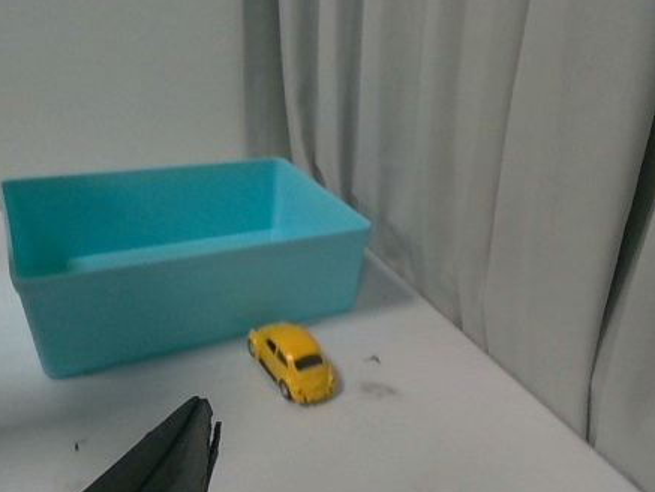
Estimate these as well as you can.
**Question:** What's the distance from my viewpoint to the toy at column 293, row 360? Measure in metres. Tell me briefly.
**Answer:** Approximately 0.503m.

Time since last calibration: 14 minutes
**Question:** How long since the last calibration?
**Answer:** It has been 14 minutes since the last calibration.

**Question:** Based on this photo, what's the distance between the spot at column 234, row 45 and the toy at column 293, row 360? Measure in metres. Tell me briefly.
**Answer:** It's about 0.492m.

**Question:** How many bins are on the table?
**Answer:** There is one bin on the table.

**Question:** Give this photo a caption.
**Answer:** Yellow toy car beside a teal bin

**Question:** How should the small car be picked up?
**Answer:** Grip it gently by both sides of its body and lift it straight up so it doesn't roll away.

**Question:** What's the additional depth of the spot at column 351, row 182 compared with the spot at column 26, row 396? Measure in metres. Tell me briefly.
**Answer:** Roughly 0.261m farther from the camera.

